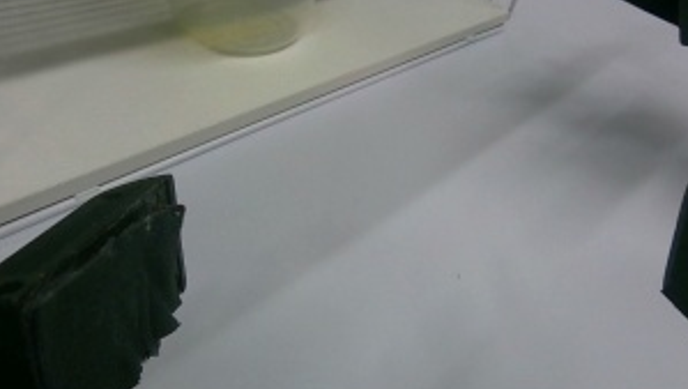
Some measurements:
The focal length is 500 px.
Depth of pixel (295, 153) minus depth of pixel (562, 339)? Tell me briefly.
=> About 0.055 metres.
Between pixel (54, 134) and pixel (320, 291), what's the distance? Tell me briefly.
=> ~0.134 metres
Distance from pixel (295, 153) to pixel (130, 148)? Tell me briefly.
=> Looks like 0.078 metres.
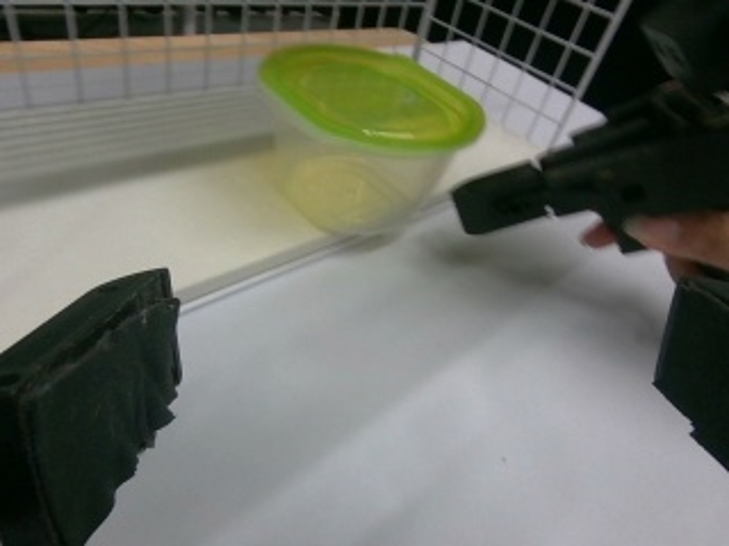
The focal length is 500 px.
Depth of pixel (661, 123) minus depth of pixel (153, 472)? Tell me briefly.
=> About 0.048 metres.
Between pixel (477, 469) and pixel (554, 258), what's the distance? Tell me briefly.
=> ~0.163 metres
Distance from pixel (128, 458) to pixel (187, 492)? Tell me briefly.
=> Looks like 0.096 metres.
